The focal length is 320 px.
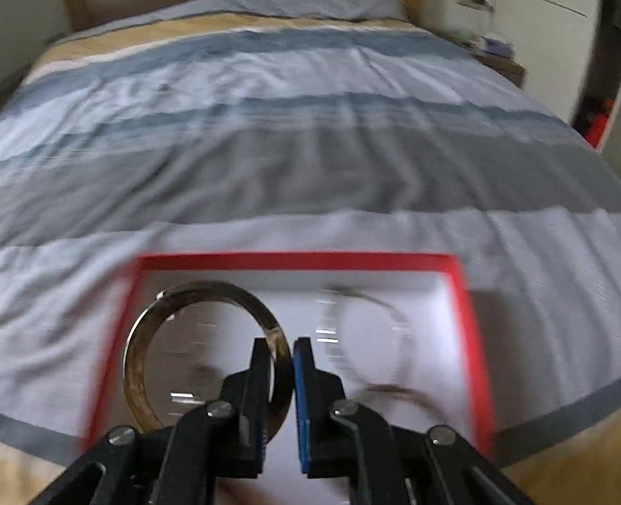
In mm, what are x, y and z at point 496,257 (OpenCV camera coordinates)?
(152, 3, 227)

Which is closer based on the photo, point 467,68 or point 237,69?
point 237,69

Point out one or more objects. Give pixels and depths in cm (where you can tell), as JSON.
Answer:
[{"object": "red-rimmed tray", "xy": [468, 308], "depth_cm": 15.8}, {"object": "brown bangle", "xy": [204, 355]}]

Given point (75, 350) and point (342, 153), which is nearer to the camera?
point (75, 350)

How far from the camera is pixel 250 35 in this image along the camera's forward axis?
2.592 ft

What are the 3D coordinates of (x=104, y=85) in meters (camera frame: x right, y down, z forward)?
(-0.497, -0.424, 0.586)

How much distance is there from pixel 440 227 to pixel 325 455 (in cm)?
21.9

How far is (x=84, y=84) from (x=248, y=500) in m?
1.002

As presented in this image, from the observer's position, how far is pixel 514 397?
6.20 inches

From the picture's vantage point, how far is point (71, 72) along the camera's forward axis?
76.0 centimetres

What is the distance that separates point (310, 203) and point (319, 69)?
1.297 ft

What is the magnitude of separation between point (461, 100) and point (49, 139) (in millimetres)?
725

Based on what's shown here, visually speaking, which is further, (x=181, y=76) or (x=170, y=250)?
(x=181, y=76)

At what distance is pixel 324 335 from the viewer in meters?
0.192

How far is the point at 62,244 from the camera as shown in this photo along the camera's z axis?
0.794 ft

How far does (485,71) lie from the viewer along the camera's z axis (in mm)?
601

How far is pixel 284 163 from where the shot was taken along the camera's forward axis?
30.4 cm

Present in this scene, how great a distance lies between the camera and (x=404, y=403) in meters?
0.163
